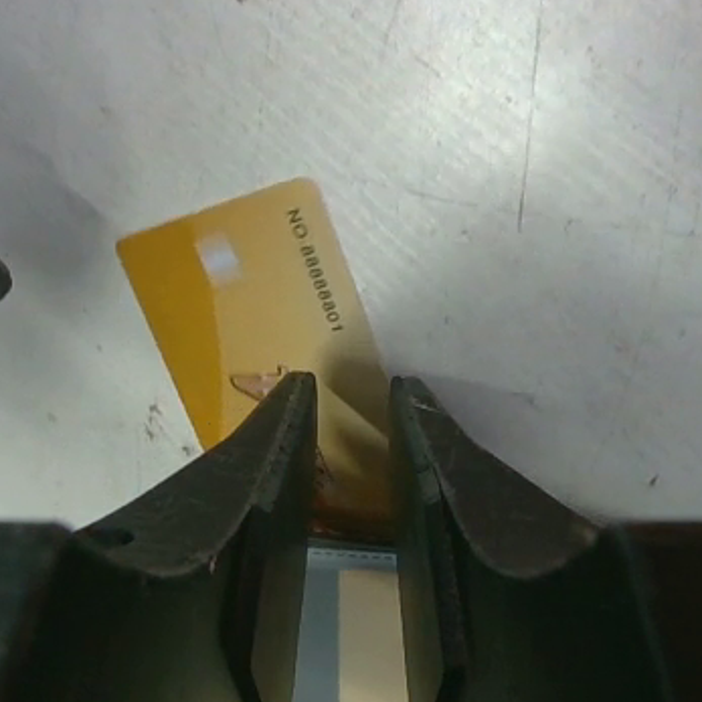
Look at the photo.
**If the hand keeps moving straight where it points, how far until the fingertips are level with the gold card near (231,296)? Report lengths in centimetres. Just the number.**
2.2

**For alignment with the gold card, what lateral step should the arm take? Report lengths in centimetres. Just the number. Positive means right.**
-2.5

